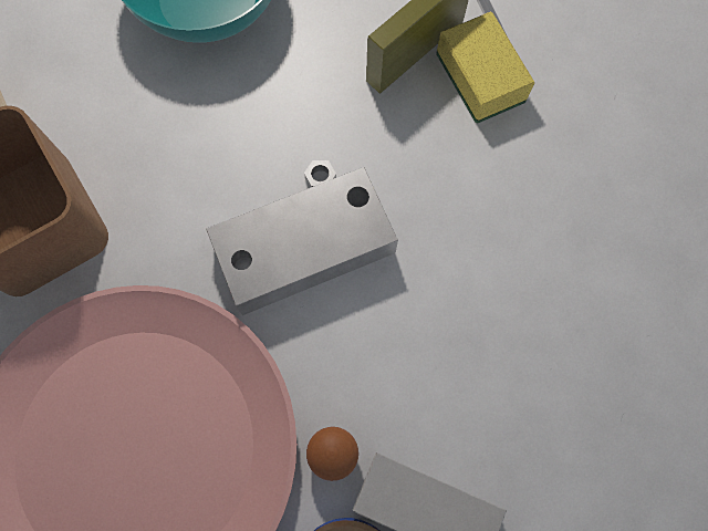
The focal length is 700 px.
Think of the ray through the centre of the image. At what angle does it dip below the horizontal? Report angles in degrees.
74
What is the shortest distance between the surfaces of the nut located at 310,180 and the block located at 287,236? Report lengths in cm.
0.5
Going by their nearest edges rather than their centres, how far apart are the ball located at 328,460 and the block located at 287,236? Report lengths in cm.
12.0
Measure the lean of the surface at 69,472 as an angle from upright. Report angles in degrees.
90
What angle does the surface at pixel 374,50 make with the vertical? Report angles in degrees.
1
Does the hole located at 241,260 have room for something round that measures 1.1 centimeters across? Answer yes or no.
Yes
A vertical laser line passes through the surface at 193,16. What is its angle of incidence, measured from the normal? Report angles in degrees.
0
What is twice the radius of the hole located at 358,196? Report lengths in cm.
2.0
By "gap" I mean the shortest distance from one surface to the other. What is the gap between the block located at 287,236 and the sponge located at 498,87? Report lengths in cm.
12.5
